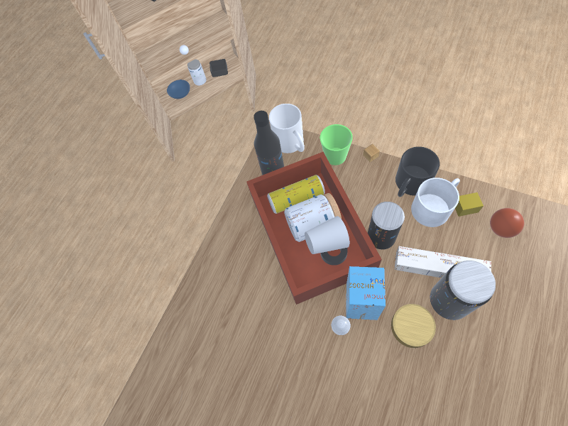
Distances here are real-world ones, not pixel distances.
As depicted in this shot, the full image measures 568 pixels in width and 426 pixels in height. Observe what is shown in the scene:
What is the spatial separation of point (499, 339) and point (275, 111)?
72.2 cm

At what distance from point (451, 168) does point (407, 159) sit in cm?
98.4

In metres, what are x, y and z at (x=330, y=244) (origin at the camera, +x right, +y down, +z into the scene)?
(0.098, 0.066, 0.838)

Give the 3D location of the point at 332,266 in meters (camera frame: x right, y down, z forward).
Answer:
(0.112, 0.123, 0.913)

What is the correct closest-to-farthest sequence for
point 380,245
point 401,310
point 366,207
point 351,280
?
1. point 351,280
2. point 401,310
3. point 380,245
4. point 366,207

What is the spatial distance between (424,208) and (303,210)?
0.875 feet

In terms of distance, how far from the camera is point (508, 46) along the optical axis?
212.3 cm

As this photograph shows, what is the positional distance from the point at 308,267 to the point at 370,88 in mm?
1462

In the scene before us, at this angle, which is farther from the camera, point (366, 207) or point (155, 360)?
point (366, 207)

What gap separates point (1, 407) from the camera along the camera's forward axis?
1568mm

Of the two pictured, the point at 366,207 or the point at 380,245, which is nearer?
the point at 380,245

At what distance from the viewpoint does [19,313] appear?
1.731 metres

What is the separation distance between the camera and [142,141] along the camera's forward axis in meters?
2.079

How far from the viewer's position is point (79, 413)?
153.1 cm

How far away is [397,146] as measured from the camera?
1.917 meters

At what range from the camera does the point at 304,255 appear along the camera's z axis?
931 mm

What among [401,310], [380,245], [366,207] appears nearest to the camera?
[401,310]

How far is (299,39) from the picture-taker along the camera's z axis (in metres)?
2.295

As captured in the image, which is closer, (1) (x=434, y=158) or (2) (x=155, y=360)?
(2) (x=155, y=360)

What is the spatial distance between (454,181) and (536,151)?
4.032 ft

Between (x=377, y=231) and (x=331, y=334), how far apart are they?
0.790 feet

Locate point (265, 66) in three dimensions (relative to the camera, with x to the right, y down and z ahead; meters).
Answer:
(-0.105, -0.820, 2.228)

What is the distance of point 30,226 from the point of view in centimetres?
191.9
